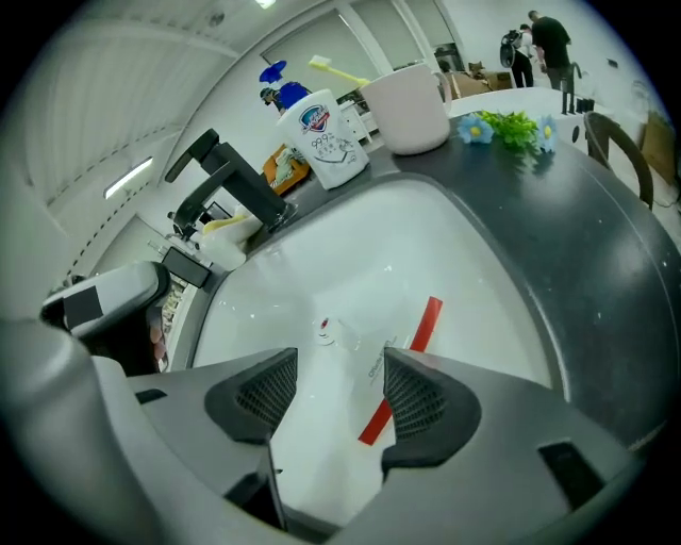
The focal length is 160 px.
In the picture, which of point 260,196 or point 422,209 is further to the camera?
point 260,196

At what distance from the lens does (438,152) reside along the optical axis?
0.458 ft

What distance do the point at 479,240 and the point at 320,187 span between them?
22.1 cm

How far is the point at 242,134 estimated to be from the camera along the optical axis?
7.721 ft

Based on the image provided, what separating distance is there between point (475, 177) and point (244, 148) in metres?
4.04

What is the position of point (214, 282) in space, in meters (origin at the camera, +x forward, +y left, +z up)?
(0.325, 0.293, -0.031)

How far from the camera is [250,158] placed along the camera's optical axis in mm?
2767

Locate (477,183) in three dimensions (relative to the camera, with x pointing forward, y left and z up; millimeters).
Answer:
(99, -115, 71)

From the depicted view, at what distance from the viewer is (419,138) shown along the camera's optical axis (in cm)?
13.6

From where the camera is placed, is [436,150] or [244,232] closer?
[436,150]

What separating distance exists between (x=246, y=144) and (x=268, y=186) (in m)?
3.79

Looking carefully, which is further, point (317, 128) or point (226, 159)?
point (226, 159)

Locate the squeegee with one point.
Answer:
[428, 324]

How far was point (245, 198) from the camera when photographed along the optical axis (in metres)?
0.21

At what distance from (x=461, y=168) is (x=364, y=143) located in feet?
10.32

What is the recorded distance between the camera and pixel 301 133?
148 mm

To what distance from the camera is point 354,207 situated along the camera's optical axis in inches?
7.62

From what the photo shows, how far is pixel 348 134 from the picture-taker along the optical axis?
0.16 meters
